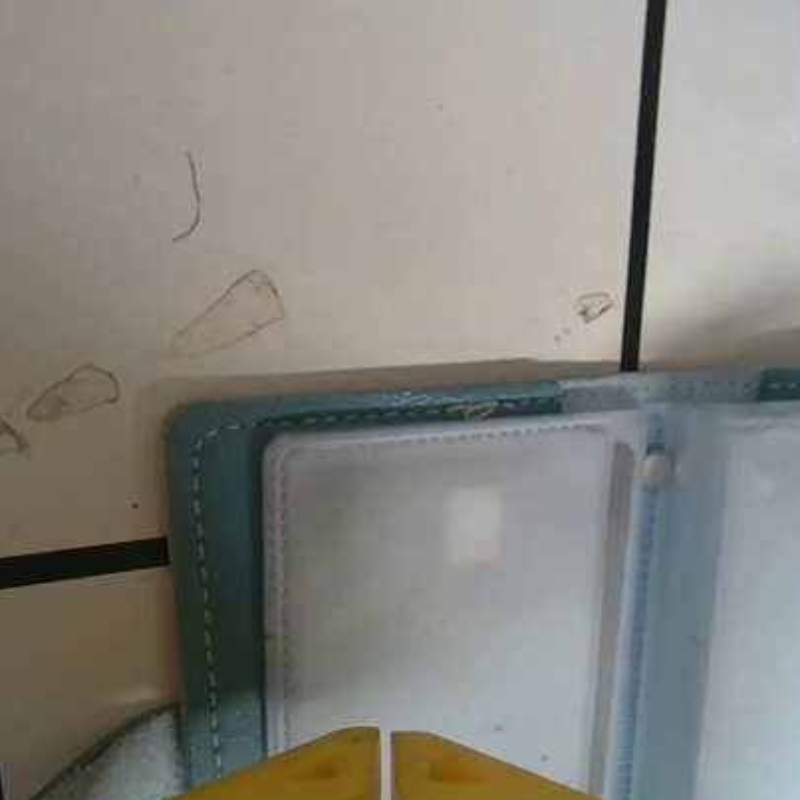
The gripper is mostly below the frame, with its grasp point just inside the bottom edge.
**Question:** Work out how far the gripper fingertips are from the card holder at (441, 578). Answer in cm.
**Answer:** 2.9 cm

